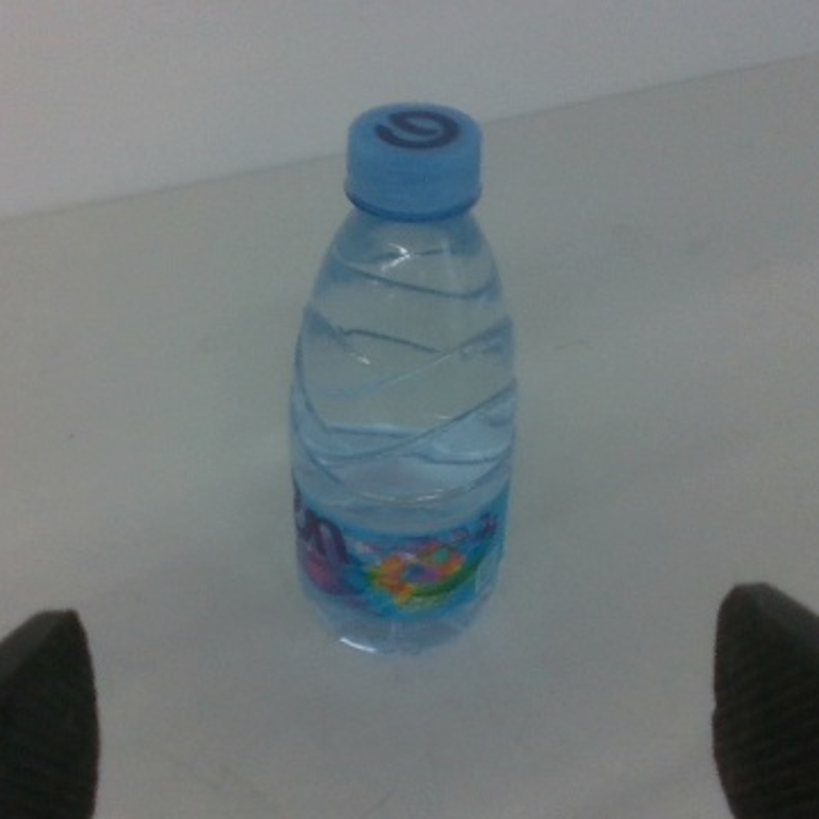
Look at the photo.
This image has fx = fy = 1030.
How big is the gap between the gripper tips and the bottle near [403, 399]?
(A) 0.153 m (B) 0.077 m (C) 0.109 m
A

